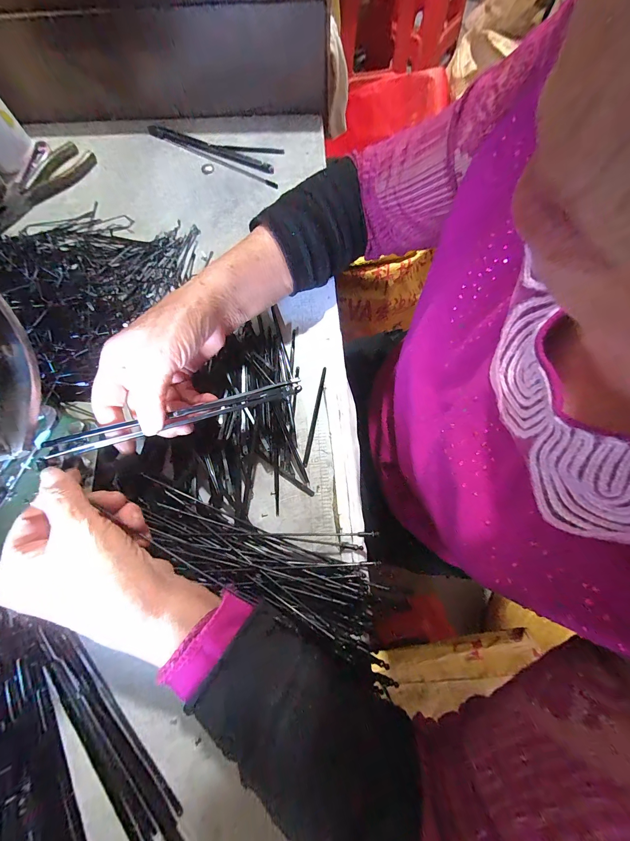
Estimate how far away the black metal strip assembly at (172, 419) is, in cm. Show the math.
Opposite edges: (40, 454), (302, 388)
Physical size ≈ 20.2 cm
Size in the image = √((302 − 40)² + (454 − 388)²) = 270 px
Focal length ≈ 310 px
Depth = focal length × physical size / size in the image = 310 × 20.2 / 270 = 23.2 cm
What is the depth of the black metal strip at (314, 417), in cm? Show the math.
Opposite edges: (325, 368), (304, 466)
Physical size ≈ 9.5 cm
Size in the image = √((325 − 304)² + (466 − 368)²) = 100 px
Depth = focal length × physical size / size in the image = 310 × 9.5 / 100 = 29.4 cm
